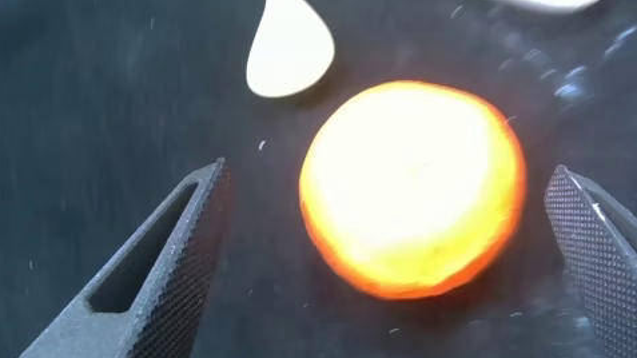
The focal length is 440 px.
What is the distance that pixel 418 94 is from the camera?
0.140 metres

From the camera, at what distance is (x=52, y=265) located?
0.212 m

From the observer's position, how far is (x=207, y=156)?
0.209 m

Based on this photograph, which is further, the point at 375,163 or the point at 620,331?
the point at 375,163

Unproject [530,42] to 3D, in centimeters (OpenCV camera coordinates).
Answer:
(9.4, -6.1, 18.6)

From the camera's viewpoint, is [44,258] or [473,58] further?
[44,258]

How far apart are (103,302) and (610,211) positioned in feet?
0.361

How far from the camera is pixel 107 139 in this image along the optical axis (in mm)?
228

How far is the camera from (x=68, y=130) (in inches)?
9.31

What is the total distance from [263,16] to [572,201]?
6.74 inches

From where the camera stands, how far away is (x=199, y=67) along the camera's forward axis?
0.749 feet

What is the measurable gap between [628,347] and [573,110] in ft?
0.390

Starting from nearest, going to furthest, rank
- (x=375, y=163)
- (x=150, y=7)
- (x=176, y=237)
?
1. (x=176, y=237)
2. (x=375, y=163)
3. (x=150, y=7)

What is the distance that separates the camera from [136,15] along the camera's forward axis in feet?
0.825

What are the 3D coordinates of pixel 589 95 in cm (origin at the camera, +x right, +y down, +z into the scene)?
(11.2, -3.5, 17.2)

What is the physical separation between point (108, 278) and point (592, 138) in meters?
0.174

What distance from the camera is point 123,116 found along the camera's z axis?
0.755 feet

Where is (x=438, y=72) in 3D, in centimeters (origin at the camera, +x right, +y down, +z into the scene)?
(5.4, -4.8, 19.3)

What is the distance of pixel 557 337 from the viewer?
5.77 inches

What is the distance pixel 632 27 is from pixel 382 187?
0.141 m

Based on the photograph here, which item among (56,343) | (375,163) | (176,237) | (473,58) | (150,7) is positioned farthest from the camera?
(150,7)

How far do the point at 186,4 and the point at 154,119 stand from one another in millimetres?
68

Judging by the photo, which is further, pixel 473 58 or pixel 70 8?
pixel 70 8
